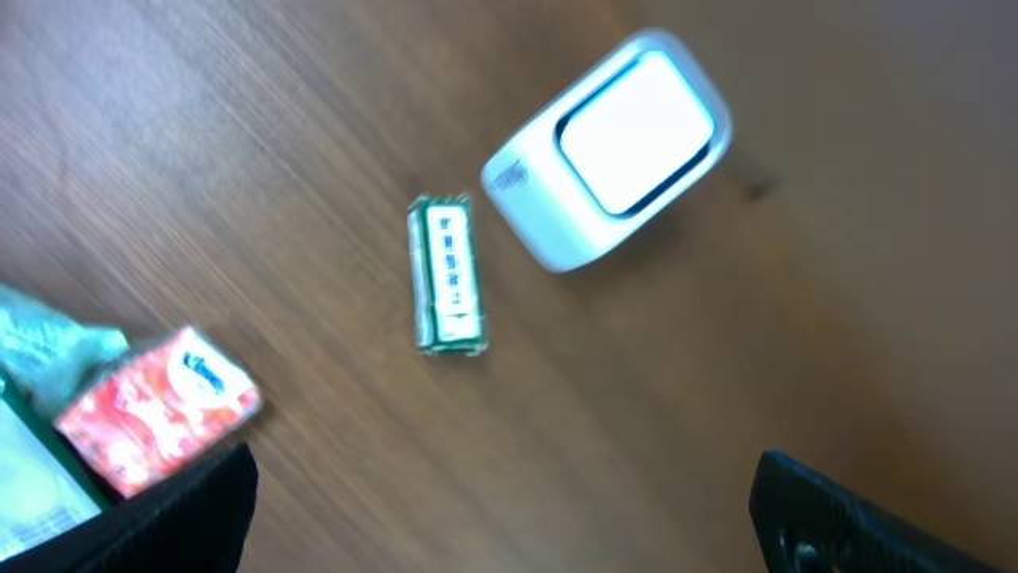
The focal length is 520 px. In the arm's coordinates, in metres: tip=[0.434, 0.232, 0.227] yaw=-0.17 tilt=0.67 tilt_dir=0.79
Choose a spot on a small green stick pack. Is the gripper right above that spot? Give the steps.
Small green stick pack: at (449, 276)
Where the gripper would land: (344, 381)
Error right in the image ≈ 0.054 m
Error up in the image ≈ 0.062 m
Image right, in the arm's axes = (cos(yaw), sin(yaw)) = (cos(-0.17), sin(-0.17)) = (0.986, -0.169)
Image up, in the arm's axes = (-sin(yaw), cos(yaw)) = (0.169, 0.986)
Move = error right · image right + error up · image up = 0.054 · (0.986, -0.169) + 0.062 · (0.169, 0.986) = (0.064, 0.052) m
Goal = tip + move = (0.434, 0.232) + (0.064, 0.052) = (0.498, 0.284) m
Length of the move = √(0.064² + 0.052²) = 0.082 m
Lined up (within 0.02 m)? 0.082 ≥ 0.02, so no
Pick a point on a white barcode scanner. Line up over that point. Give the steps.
White barcode scanner: at (613, 152)
Where the gripper would land: (344, 381)
Error right in the image ≈ 0.137 m
Error up in the image ≈ 0.134 m
Image right, in the arm's axes = (cos(yaw), sin(yaw)) = (cos(-0.17), sin(-0.17)) = (0.986, -0.169)
Image up, in the arm's axes = (-sin(yaw), cos(yaw)) = (0.169, 0.986)
Move = error right · image right + error up · image up = 0.137 · (0.986, -0.169) + 0.134 · (0.169, 0.986) = (0.158, 0.109) m
Goal = tip + move = (0.434, 0.232) + (0.158, 0.109) = (0.592, 0.341) m
Length of the move = √(0.158² + 0.109²) = 0.192 m
Lined up before the move (within 0.02 m)? 0.192 ≥ 0.02, so no
